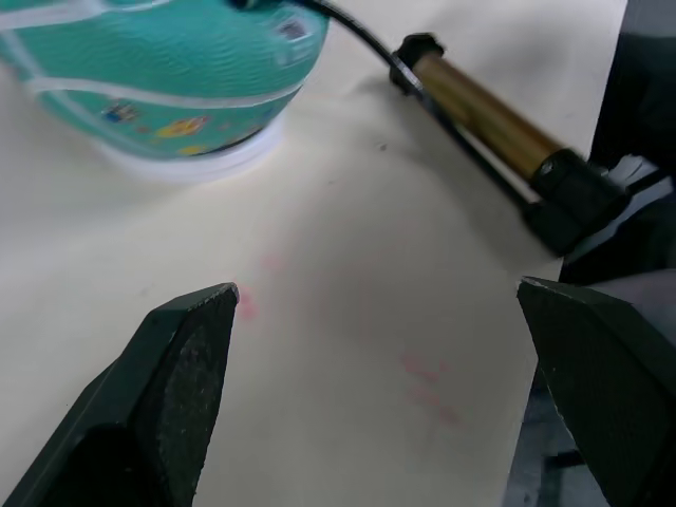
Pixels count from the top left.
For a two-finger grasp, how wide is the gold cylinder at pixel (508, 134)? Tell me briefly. Looks like 0.025 meters.
